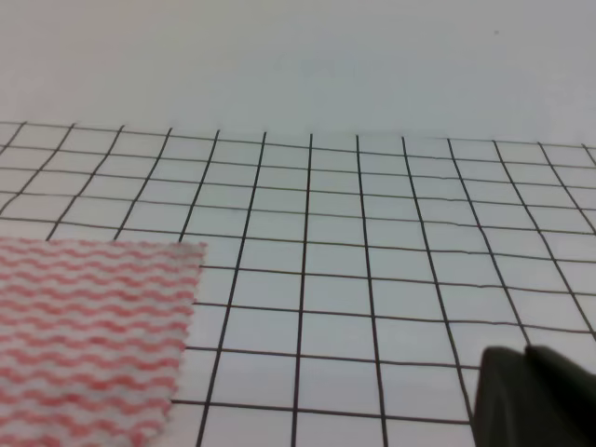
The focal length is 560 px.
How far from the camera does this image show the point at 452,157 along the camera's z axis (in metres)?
0.59

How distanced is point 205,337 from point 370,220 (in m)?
0.19

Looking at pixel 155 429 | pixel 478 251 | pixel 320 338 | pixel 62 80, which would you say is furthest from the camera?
pixel 62 80

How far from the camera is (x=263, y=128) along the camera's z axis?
1.939 feet

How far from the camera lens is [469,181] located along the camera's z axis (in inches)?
21.75

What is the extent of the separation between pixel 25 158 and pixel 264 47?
0.24 metres

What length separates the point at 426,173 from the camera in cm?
55.5

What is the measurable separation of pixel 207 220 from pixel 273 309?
11.5 centimetres

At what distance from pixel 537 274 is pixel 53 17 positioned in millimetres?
480

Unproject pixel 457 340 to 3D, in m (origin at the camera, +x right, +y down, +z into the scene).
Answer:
(0.112, 0.067, 0.377)

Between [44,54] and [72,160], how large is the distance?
0.373 feet

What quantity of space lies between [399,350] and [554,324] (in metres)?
0.12

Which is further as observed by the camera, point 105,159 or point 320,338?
point 105,159

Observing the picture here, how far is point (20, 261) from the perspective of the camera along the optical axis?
40.0 cm

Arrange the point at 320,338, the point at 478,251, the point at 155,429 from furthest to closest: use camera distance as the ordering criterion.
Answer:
the point at 478,251
the point at 320,338
the point at 155,429

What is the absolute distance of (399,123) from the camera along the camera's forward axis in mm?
593

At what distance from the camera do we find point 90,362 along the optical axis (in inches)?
13.15

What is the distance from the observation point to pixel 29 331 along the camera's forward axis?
0.35m

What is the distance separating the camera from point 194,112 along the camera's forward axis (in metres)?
0.58

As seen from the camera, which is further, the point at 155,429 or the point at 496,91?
the point at 496,91

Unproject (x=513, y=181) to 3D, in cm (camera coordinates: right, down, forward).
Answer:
(22.1, -5.8, 55.9)

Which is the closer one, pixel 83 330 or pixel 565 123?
pixel 83 330

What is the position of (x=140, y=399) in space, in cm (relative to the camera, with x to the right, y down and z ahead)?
(-8.2, 8.8, 31.5)
